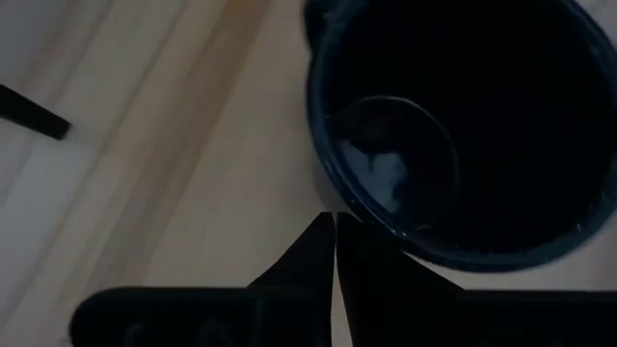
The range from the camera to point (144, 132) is 17 cm.
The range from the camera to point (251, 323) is 4 cm.
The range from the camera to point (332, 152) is 9 cm.
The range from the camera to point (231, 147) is 18 cm.
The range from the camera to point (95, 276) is 15 cm.
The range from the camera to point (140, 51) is 18 cm.
